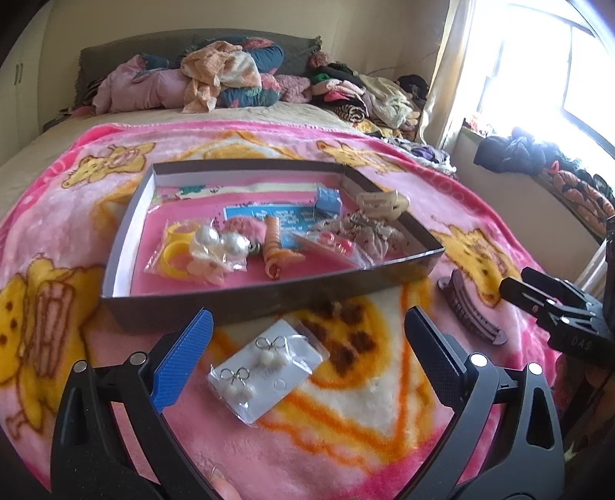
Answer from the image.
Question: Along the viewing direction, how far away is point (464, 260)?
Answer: approx. 273 mm

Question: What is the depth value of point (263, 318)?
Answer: approx. 164 mm

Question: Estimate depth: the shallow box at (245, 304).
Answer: approx. 145 mm

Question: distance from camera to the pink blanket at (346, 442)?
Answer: approx. 108 mm

